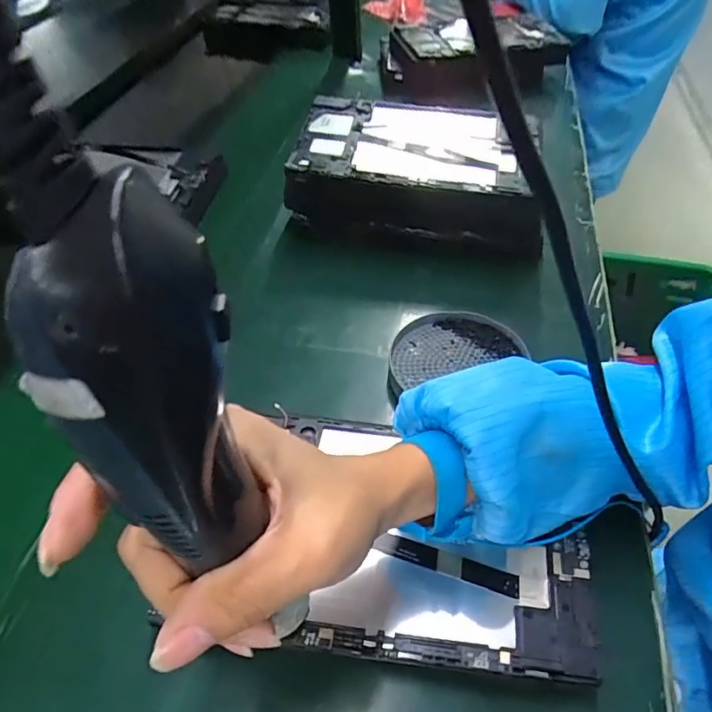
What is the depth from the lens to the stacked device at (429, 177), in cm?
51.3
